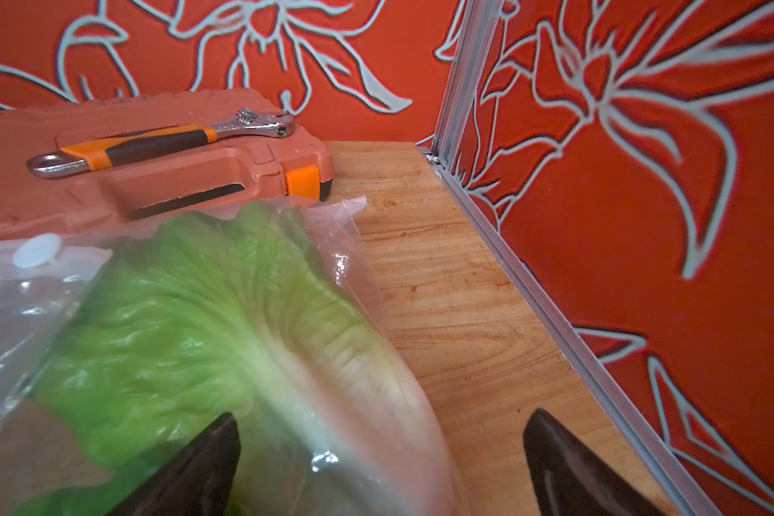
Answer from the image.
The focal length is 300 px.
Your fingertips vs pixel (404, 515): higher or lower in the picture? In the picture, the fingertips appear higher than pixel (404, 515).
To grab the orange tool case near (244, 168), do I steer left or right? Left.
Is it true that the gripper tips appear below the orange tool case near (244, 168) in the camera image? Yes.
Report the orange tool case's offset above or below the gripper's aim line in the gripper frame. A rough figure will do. Go 0.04 meters up.
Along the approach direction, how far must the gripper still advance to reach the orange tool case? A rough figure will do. 0.21 meters or so.
